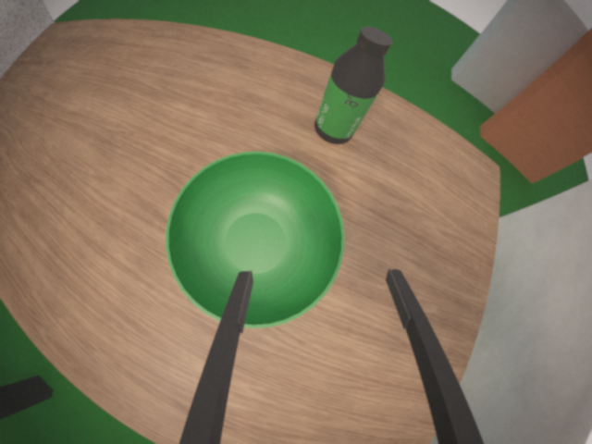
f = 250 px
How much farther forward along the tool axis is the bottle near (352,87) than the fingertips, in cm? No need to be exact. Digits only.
15
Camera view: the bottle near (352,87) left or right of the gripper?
right
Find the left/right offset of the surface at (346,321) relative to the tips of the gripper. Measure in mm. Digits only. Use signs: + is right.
+42
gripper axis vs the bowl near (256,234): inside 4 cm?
No.
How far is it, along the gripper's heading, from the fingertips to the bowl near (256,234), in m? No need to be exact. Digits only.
0.13
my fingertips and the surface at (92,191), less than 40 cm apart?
Yes.
